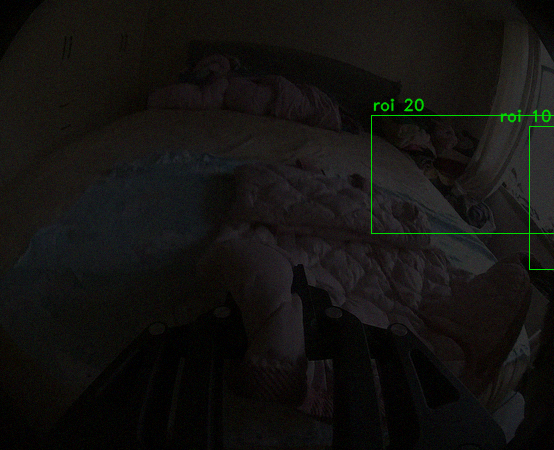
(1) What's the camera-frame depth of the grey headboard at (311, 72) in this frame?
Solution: 158.4 cm
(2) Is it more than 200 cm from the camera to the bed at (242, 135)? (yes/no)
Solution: no
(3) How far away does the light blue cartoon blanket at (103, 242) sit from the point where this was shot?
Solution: 27.6 cm
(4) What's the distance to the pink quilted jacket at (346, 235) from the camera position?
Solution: 36.7 cm
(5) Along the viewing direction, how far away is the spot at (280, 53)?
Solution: 151.4 cm
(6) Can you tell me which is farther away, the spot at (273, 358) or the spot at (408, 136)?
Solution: the spot at (408, 136)
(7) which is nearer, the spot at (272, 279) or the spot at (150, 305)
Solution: the spot at (272, 279)
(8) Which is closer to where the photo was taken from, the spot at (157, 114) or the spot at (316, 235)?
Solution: the spot at (316, 235)
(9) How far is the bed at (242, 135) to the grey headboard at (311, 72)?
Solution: 131.0 cm
